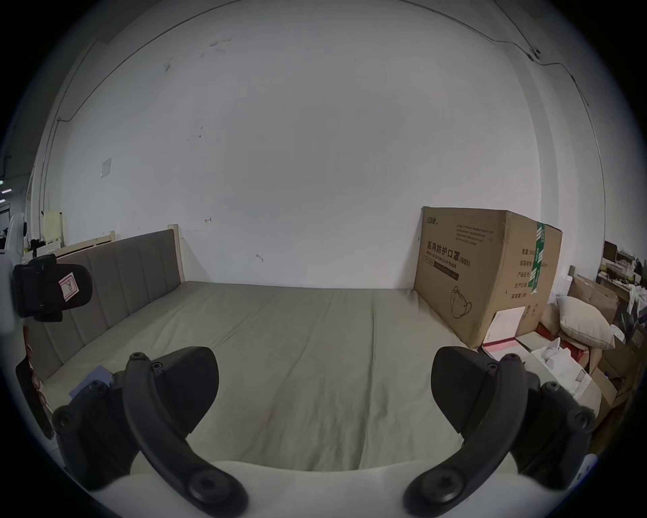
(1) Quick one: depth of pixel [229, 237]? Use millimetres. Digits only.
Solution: 1033
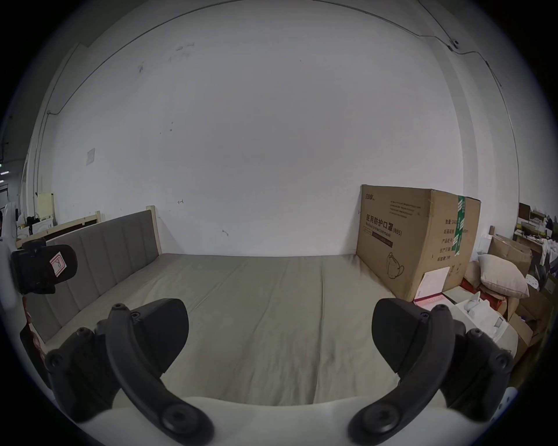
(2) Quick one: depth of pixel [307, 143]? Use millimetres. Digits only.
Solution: 958
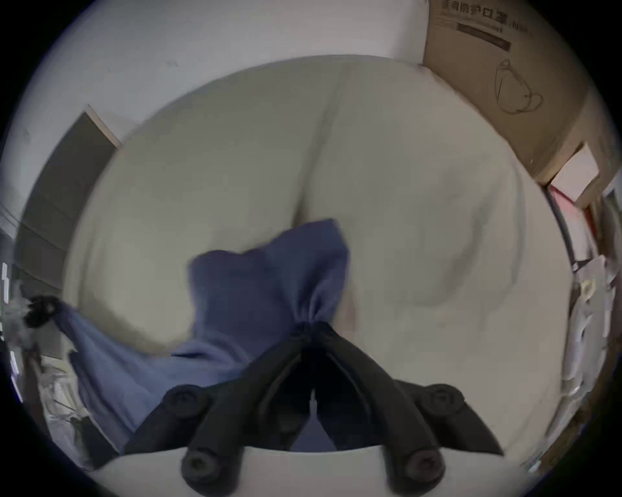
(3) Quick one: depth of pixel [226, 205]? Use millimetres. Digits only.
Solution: 162
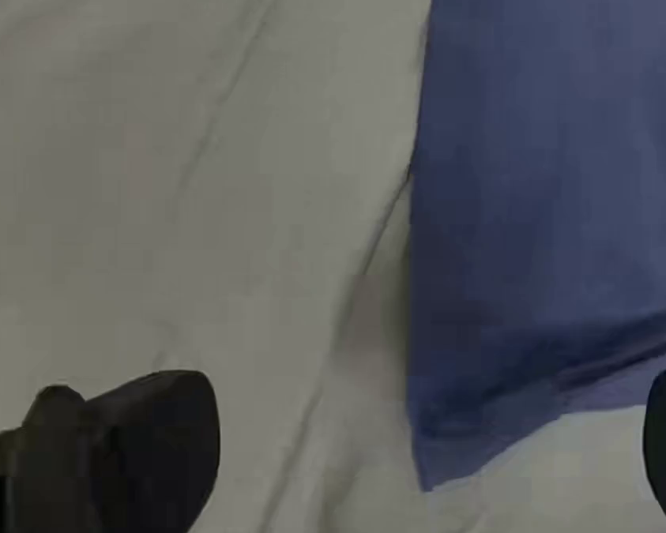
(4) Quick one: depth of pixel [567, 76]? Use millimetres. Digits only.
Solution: 156
